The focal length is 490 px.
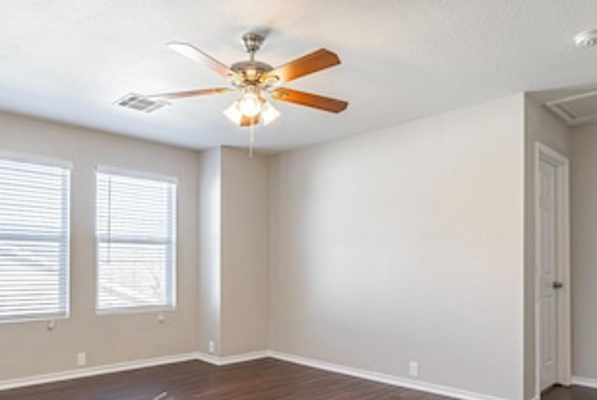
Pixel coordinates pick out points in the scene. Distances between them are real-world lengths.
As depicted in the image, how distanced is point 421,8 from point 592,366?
3.92 m

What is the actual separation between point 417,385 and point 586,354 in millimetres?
1707

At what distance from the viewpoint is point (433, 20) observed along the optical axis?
2933mm

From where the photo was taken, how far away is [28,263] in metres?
4.80

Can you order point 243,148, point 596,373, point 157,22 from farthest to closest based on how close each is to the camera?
1. point 243,148
2. point 596,373
3. point 157,22

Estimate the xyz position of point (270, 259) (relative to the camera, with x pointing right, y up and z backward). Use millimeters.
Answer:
(-368, -819, -6404)

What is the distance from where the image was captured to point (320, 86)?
4.01 meters

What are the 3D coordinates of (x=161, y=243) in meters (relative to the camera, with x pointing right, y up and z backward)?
(-1.67, -0.57, -5.93)

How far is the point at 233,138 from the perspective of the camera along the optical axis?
569 cm

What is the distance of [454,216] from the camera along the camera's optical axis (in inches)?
178

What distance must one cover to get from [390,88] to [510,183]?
1.30 metres

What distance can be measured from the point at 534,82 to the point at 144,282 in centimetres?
449

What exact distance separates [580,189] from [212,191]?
408cm

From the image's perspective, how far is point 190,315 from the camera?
19.8ft

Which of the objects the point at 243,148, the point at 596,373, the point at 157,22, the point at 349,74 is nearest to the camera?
the point at 157,22

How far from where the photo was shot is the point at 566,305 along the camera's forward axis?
4.75 m

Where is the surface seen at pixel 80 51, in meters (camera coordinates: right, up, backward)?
(-1.46, 0.97, -3.39)

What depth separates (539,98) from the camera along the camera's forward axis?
13.9ft

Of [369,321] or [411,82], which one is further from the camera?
[369,321]

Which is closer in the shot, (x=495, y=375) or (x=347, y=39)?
(x=347, y=39)

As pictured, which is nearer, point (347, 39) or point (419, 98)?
point (347, 39)

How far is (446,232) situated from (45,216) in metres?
3.99

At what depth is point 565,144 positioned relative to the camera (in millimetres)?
4883
